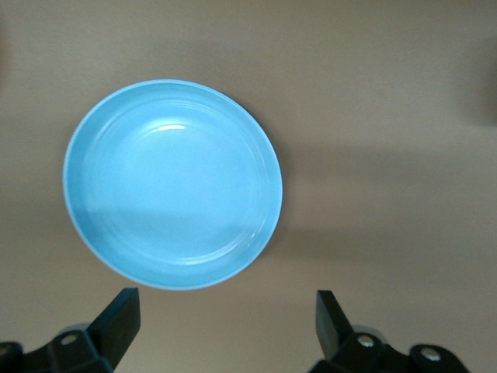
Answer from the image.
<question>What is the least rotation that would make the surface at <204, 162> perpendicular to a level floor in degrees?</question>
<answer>89</answer>
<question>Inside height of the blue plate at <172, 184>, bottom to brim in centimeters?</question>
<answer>1.5</answer>
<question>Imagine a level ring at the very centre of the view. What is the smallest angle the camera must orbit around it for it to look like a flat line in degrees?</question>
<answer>76</answer>
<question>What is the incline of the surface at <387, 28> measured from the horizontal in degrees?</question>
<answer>0</answer>
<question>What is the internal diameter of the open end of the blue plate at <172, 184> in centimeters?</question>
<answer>19.0</answer>
